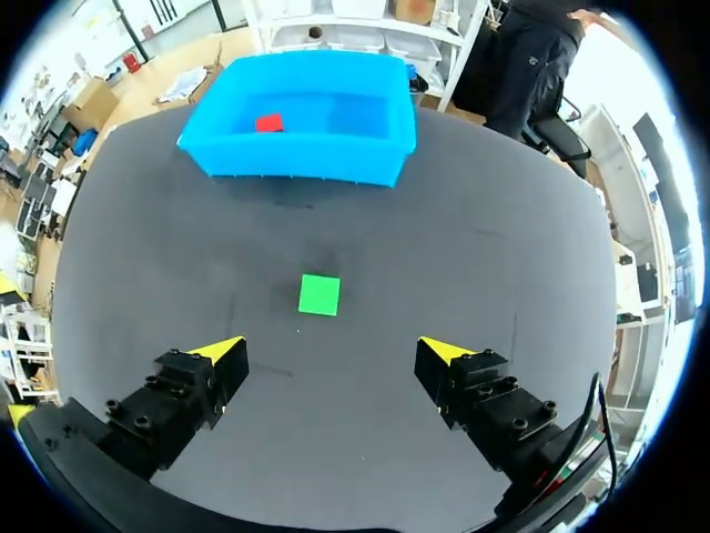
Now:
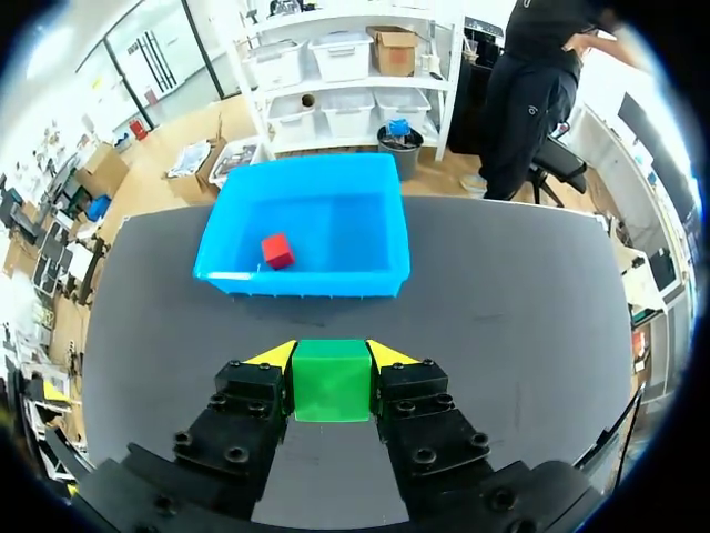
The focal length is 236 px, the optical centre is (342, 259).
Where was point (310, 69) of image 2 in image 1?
[322, 4]
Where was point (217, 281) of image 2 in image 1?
[202, 153]
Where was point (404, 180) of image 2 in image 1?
hidden
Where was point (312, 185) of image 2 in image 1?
[315, 81]
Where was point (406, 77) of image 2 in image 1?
[422, 25]
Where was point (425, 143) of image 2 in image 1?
[430, 91]
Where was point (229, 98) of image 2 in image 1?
[231, 30]
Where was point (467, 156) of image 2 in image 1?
[472, 114]
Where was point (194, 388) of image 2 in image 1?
[159, 283]
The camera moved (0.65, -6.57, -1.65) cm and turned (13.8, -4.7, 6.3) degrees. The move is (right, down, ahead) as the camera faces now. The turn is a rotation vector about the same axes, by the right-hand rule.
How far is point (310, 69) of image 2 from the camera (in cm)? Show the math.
In image 1: (322, 4)
Lens distortion: too large to triangulate
Estimated depth ~ 94.5 cm
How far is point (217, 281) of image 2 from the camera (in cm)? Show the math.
In image 1: (202, 153)
Lens distortion: too large to triangulate
Estimated depth ~ 22.6 cm
